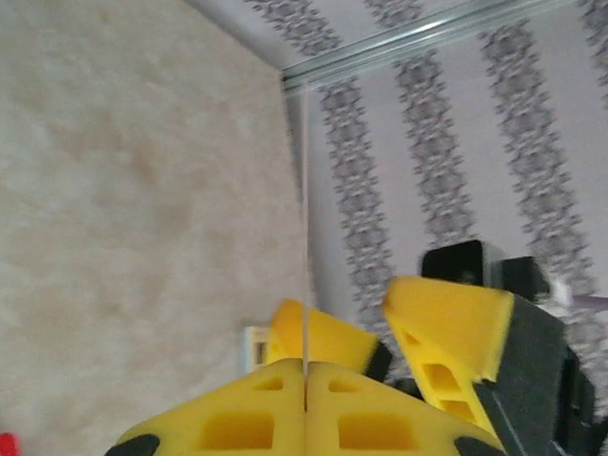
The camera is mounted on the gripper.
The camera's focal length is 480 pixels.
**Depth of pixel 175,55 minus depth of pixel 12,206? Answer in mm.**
approx. 199 mm

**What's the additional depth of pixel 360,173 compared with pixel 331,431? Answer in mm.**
approx. 709 mm

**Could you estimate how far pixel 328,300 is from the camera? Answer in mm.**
approx. 776 mm

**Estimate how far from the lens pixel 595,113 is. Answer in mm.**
approx. 638 mm

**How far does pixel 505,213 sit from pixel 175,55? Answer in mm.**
approx. 489 mm

